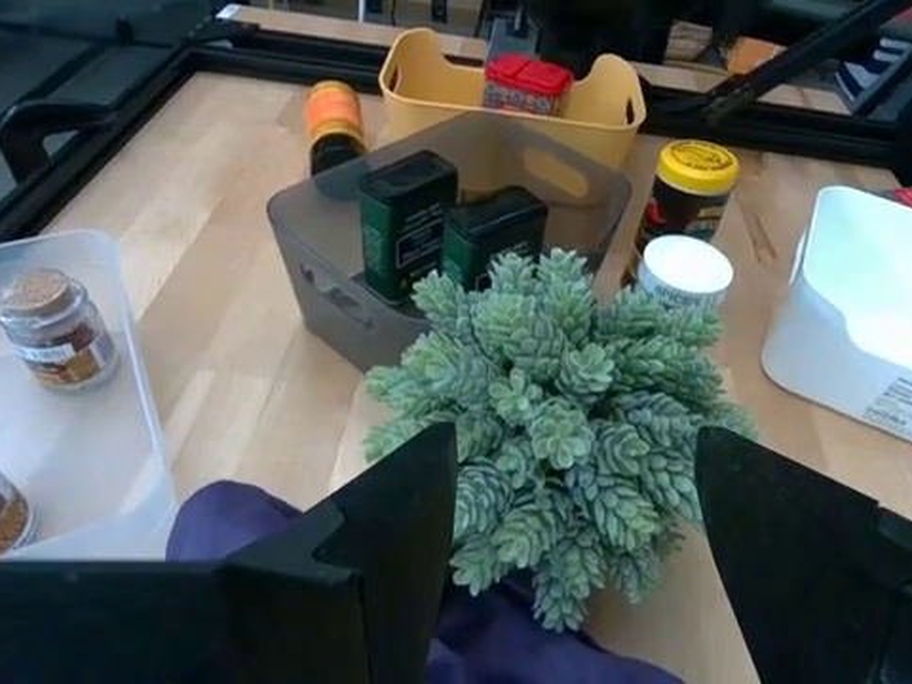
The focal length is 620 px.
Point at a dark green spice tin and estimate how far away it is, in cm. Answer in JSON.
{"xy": [409, 190], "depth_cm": 36.0}
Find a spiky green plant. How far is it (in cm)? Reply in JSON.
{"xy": [572, 380], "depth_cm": 21.4}
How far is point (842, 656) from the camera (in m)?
0.064
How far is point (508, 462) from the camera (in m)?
0.215
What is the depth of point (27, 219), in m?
0.414
